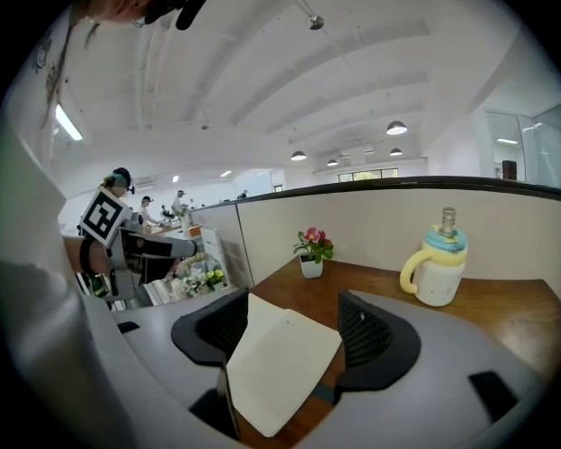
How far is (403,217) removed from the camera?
0.968ft

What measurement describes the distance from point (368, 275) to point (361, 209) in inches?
8.07

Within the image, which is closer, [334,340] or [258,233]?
[334,340]

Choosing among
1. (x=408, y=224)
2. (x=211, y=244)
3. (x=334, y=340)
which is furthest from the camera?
(x=211, y=244)

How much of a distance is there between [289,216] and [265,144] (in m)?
4.905

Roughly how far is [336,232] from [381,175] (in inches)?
211.45

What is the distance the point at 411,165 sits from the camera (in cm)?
324.4

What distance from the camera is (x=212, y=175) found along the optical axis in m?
4.759

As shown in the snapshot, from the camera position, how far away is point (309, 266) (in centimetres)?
39.4

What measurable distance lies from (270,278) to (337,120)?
495.9 centimetres

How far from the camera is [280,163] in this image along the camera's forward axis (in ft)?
16.412

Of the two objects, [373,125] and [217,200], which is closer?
[373,125]

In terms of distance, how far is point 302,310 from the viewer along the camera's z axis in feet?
0.965

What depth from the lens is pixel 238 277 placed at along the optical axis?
1246 millimetres

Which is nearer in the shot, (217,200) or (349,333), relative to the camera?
(349,333)

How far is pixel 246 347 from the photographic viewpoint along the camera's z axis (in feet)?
0.687

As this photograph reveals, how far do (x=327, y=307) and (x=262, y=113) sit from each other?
4601 millimetres

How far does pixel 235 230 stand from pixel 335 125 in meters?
4.786

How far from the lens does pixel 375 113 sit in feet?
9.092

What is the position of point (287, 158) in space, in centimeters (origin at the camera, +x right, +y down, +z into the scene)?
(25.1, -260.5, 509.5)

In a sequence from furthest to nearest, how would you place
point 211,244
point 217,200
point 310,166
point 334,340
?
point 310,166 → point 217,200 → point 211,244 → point 334,340

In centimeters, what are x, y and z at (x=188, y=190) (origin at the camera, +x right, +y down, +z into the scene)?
(-347.0, -126.5, 457.7)

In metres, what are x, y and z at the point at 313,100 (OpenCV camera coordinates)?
(0.822, -3.279, 2.776)
